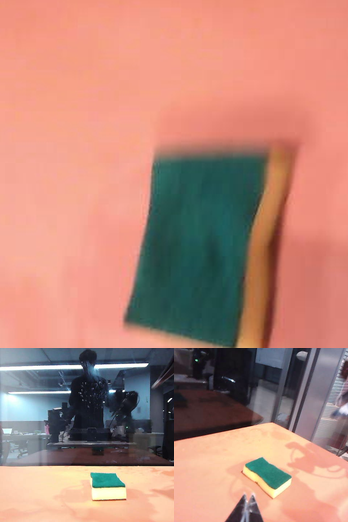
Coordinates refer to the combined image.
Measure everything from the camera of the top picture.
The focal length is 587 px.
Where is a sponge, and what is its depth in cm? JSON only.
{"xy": [205, 252], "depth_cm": 30.0}
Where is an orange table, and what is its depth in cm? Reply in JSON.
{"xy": [71, 98], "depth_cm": 44.8}
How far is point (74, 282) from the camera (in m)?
0.40
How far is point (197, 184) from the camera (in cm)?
31.4
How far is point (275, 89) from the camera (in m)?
0.33
